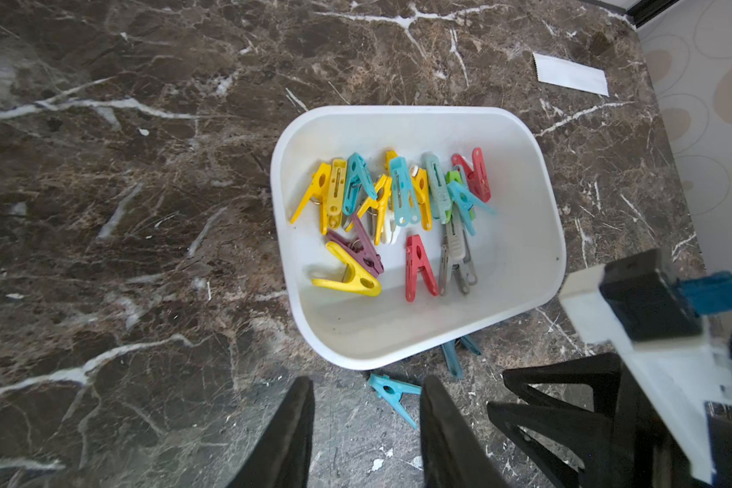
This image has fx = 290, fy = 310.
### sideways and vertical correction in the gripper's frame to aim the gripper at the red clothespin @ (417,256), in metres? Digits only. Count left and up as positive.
[-0.048, -0.052]

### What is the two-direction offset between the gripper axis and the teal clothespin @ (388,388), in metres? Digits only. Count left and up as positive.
[-0.019, -0.131]

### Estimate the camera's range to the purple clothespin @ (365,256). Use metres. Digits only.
0.246

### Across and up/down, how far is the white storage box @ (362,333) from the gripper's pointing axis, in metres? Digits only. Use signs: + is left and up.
[0.002, -0.083]

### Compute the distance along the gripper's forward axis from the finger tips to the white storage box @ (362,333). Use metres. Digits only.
0.108

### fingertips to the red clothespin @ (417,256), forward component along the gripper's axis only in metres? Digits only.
0.166

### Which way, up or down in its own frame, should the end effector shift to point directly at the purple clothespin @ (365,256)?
down

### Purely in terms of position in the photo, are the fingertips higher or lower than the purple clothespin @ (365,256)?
lower

